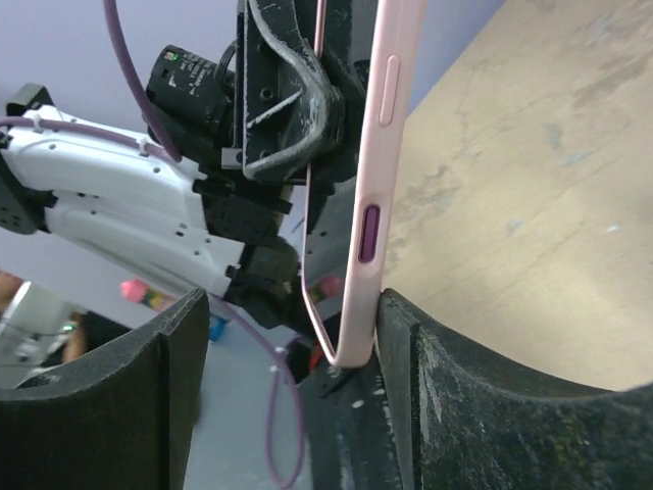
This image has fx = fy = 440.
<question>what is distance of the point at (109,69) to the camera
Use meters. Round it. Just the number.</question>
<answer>0.63</answer>
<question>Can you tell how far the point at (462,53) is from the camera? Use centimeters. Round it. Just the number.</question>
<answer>64</answer>
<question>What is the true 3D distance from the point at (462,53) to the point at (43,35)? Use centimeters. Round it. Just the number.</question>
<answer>59</answer>
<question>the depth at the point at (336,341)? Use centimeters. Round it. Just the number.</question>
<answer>16</answer>
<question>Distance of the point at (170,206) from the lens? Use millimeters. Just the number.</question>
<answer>361</answer>
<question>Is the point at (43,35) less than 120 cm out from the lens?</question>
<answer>yes</answer>
